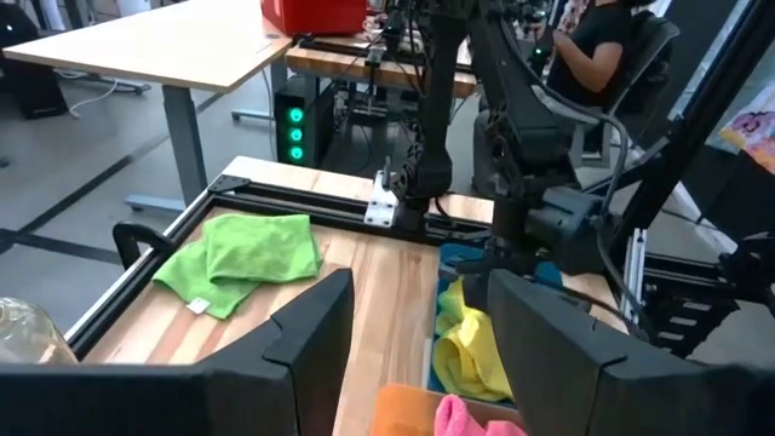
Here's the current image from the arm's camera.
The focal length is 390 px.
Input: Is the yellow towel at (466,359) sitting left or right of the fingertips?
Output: right
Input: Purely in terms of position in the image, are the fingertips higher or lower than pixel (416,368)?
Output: higher
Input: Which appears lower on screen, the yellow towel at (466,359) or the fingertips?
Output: the yellow towel at (466,359)
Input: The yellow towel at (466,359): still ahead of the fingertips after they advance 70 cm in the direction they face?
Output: no
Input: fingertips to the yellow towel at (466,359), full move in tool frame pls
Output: right by 7.9 cm; down by 25.4 cm; forward by 28.3 cm
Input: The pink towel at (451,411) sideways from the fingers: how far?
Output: right by 5.1 cm
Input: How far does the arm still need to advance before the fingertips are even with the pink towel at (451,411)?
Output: ~21.4 cm
